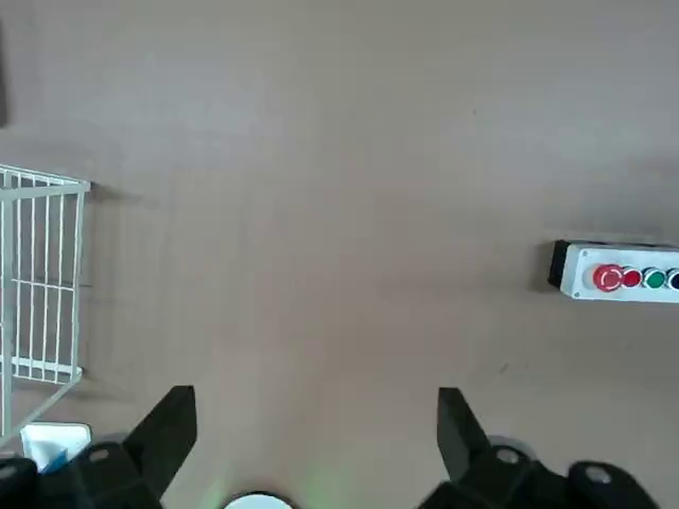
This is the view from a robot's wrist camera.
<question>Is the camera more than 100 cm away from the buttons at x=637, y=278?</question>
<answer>no</answer>
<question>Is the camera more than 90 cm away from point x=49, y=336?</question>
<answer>no</answer>
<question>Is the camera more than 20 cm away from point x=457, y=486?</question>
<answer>no</answer>
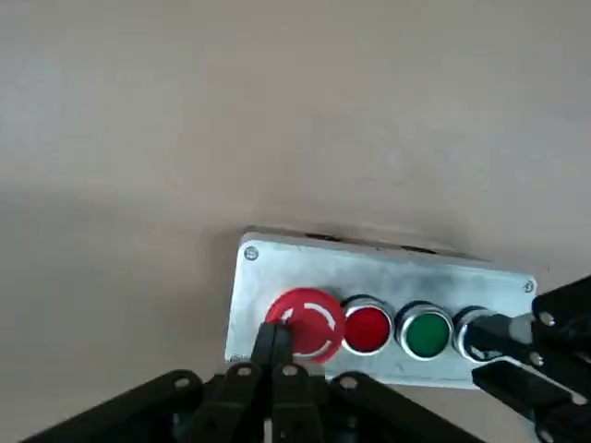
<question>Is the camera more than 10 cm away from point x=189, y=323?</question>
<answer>yes</answer>
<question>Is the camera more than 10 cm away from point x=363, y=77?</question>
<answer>yes</answer>
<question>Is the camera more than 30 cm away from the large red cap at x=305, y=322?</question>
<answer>no</answer>
